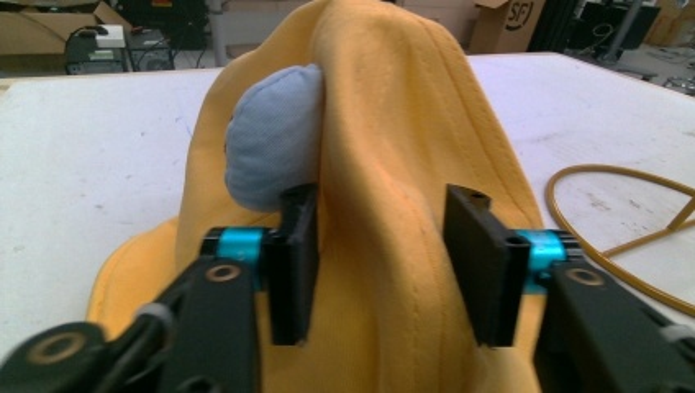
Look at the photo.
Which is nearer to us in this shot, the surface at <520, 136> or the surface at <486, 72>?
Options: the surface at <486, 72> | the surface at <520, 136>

the surface at <520, 136>

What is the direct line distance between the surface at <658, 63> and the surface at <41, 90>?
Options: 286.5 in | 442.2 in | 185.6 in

185.6 in

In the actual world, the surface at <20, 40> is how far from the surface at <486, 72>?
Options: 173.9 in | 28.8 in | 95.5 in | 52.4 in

95.5 in

